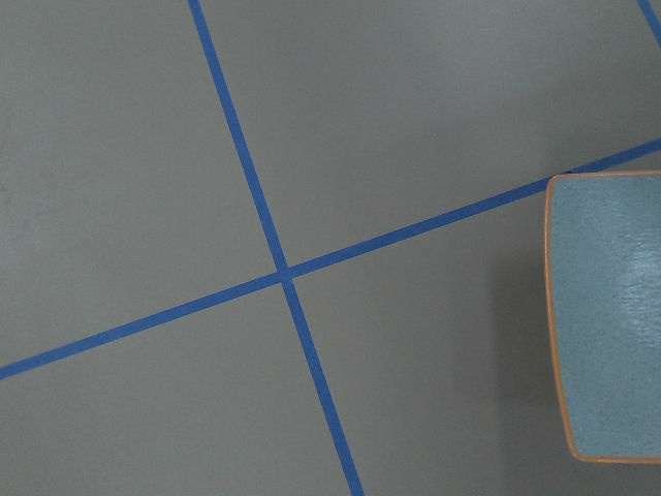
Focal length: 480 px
How far does the camera sit from pixel 73,353?
a) 0.09 m
b) 0.25 m
c) 0.15 m
d) 0.41 m
d) 0.41 m

What's the camera's distance to pixel 106,80?
a) 0.18 m
b) 0.45 m
c) 0.29 m
b) 0.45 m

Let me know whether pixel 649,334 is farther from the camera than 0.2 m.
a) Yes
b) No
a) Yes

how about pixel 232,300, is it farther than 0.7 m from the camera
a) Yes
b) No
b) No

At what distance from the camera does pixel 34,233 appear?
a) 0.20 m
b) 0.43 m
b) 0.43 m

Find the distance between pixel 629,95 and the camera.
a) 2.04 m
b) 0.73 m
c) 1.22 m
d) 0.44 m
d) 0.44 m

Would pixel 80,156 be more than 0.2 m from the camera in this shot?
a) No
b) Yes
b) Yes

